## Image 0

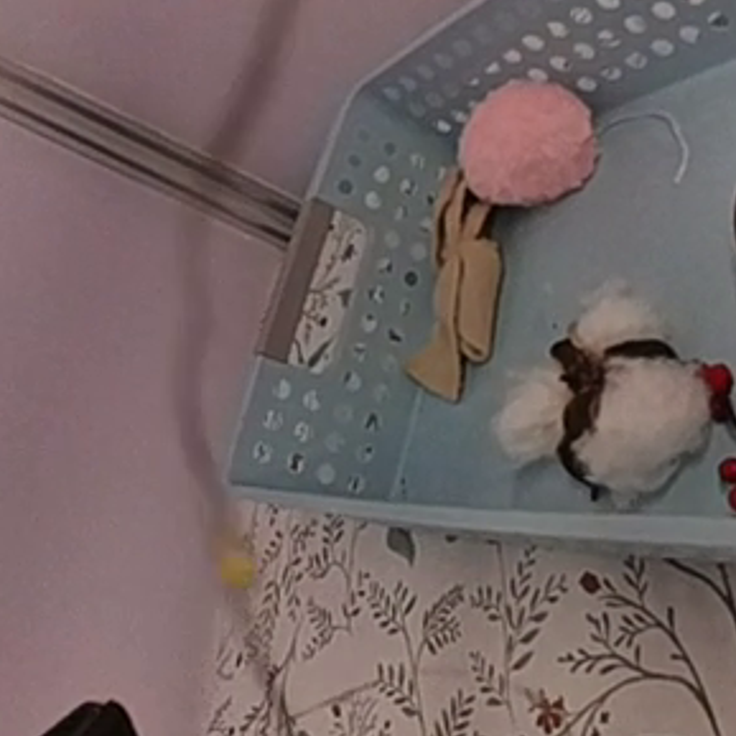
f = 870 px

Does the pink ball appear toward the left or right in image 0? Right
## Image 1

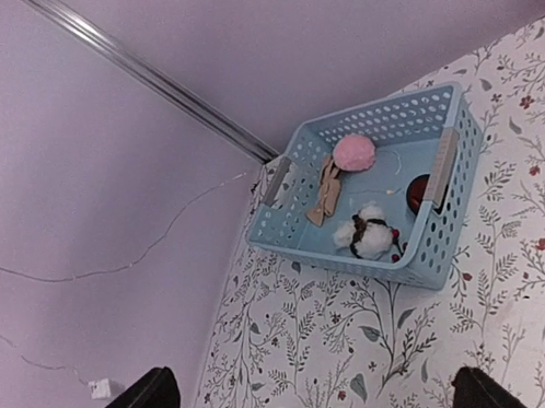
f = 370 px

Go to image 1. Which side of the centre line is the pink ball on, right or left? Right
